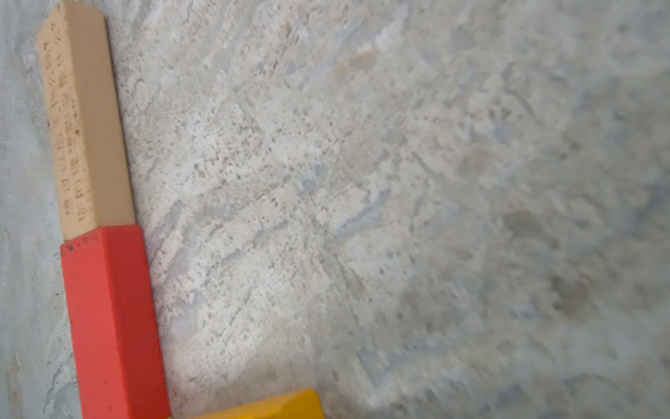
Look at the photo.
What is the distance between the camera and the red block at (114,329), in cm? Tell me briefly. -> The red block at (114,329) sits 12.5 centimeters from the camera.
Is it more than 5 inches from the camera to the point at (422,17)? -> No.
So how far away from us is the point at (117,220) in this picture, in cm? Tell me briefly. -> Measured from the camera, the point at (117,220) is 13.5 centimeters away.
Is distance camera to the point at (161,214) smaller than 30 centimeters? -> Yes.
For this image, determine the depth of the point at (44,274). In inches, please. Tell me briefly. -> In this image, the depth of the point at (44,274) is roughly 7.1 inches.
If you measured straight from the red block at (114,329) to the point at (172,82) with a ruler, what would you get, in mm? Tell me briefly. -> Between the red block at (114,329) and the point at (172,82), the distance is 75 millimeters.
